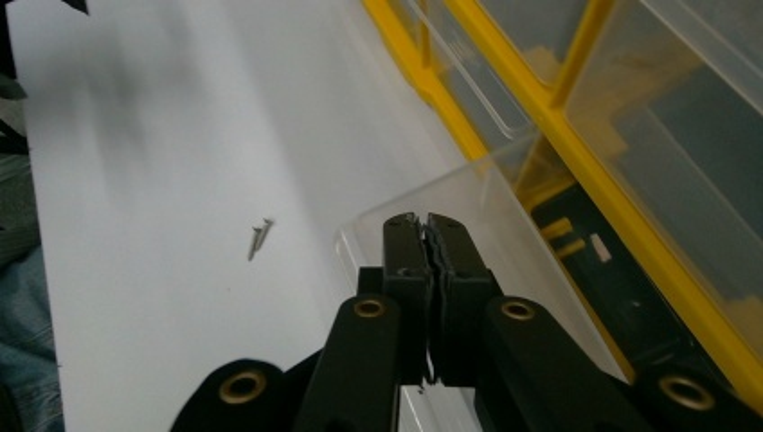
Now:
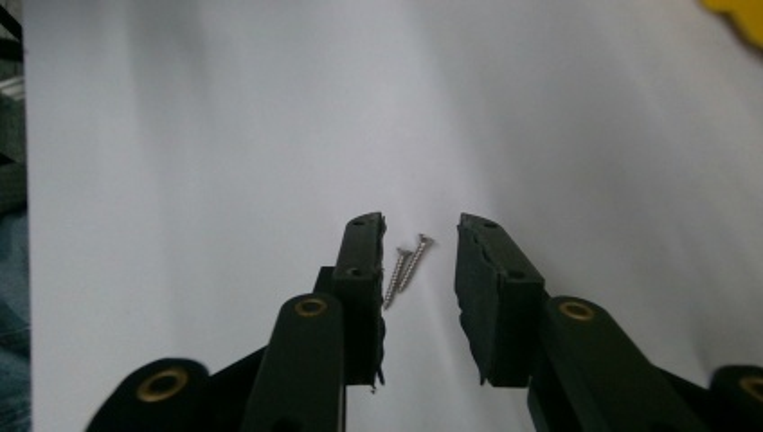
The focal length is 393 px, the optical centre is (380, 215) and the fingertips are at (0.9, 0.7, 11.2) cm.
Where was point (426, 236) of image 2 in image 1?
[267, 218]
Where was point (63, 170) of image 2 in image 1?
[62, 217]
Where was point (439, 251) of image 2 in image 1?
[276, 227]
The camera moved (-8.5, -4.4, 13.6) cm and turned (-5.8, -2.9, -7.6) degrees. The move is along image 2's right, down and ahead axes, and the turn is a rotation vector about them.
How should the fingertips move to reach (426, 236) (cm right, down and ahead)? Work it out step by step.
In image 1: (267, 218)
Lens distortion: small
With the camera's turn undone = (267, 218) rotated by (5.8, 2.9, 7.6) degrees = (291, 165)
Parallax in x = 291 − 426 = -135 px
Pixels from centre = 291 − 380 = -89 px
Depth = (focal length × move right − pixels from centre × move ahead) ÷ parallax = (393 × (-8.5) − (-89) × 13.6) ÷ (-135) = (-3340.5 − (-1210.4)) ÷ (-135) = -2130.1 ÷ (-135) = 15.8 cm
Right of the camera = (x − centre x) × depth ÷ focal length = (426 − 380) × 15.8 ÷ 393 = 1.8 cm
Down from the camera = (y − centre y) × depth ÷ focal length = (236 − 215) × 15.8 ÷ 393 = 0.8 cm
From the fingertips = (right, down, depth) − fingertips = (1.8, 0.8, 15.8) − (0.9, 0.7, 11.2) = (0.9, 0.1, 4.6) cm
Would the fingertips close on that exact spot? no
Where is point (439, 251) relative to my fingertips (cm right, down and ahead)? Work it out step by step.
In image 1: (276, 227)
Lens distortion: small
With the camera's turn undone = (276, 227) rotated by (5.8, 2.9, 7.6) degrees = (299, 175)
Parallax in x = 299 − 439 = -140 px
Pixels from centre = 299 − 380 = -81 px
Depth = (focal length × move right − pixels from centre × move ahead) ÷ parallax = (393 × (-8.5) − (-81) × 13.6) ÷ (-140) = (-3340.5 − (-1101.6)) ÷ (-140) = -2238.9 ÷ (-140) = 16.0 cm
Right of the camera = (x − centre x) × depth ÷ focal length = (439 − 380) × 16.0 ÷ 393 = 2.4 cm
Down from the camera = (y − centre y) × depth ÷ focal length = (251 − 215) × 16.0 ÷ 393 = 1.5 cm
From the fingertips = (right, down, depth) − fingertips = (2.4, 1.5, 16.0) − (0.9, 0.7, 11.2) = (1.5, 0.8, 4.8) cm
Would the fingertips close on that exact spot? no
